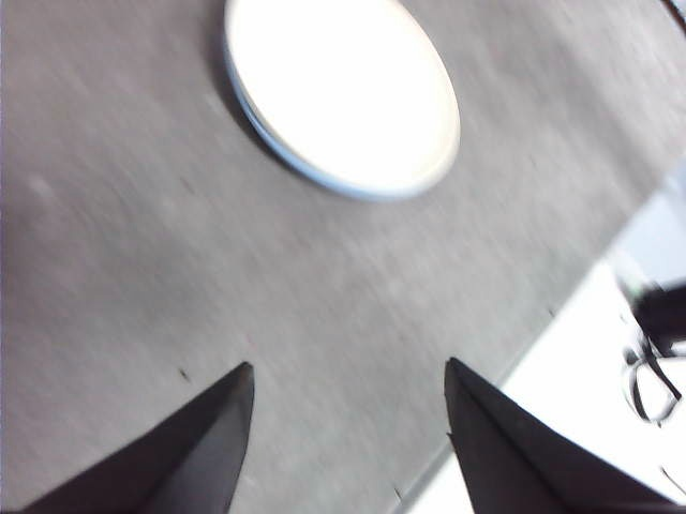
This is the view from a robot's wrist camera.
<question>does the gripper's pointing line pass within 40 mm of the white plate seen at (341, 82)
Reply YES or NO.</question>
<answer>NO</answer>
<question>Along the approach axis only, how far from the fingertips to the white plate (millimeters)?</question>
<answer>328 mm</answer>
